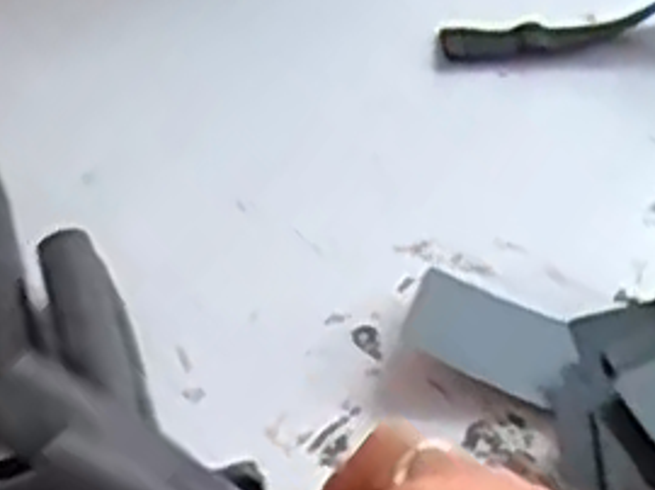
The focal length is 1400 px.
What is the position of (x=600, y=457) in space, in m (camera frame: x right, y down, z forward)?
(0.098, 0.076, 0.494)

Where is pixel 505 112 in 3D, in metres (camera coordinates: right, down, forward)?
(0.081, -0.060, 0.631)

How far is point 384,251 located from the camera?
23.13 inches

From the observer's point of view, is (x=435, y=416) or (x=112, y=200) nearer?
(x=435, y=416)

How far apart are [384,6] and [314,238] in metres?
0.143

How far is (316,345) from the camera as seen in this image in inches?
21.94

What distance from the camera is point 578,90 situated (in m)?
0.649

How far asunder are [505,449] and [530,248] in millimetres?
103

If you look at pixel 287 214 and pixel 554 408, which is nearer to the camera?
pixel 554 408

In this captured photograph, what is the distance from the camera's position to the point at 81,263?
555 millimetres

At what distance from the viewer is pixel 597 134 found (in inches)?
25.12

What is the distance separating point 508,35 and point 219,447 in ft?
0.854

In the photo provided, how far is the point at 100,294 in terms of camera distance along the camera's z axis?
54.1cm

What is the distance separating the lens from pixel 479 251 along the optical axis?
0.589m

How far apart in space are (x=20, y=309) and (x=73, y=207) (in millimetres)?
65

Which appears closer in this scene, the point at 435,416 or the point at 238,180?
the point at 435,416

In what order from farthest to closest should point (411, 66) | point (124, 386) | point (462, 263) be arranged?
1. point (411, 66)
2. point (462, 263)
3. point (124, 386)

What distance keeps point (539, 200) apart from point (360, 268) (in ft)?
0.282

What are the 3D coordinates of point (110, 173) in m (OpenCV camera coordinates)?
(-0.094, -0.031, 0.616)

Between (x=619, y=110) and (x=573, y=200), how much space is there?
6.5 centimetres

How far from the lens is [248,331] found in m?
0.569

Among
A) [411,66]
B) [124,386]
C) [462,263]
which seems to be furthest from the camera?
[411,66]

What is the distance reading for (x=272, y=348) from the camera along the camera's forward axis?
0.560 m
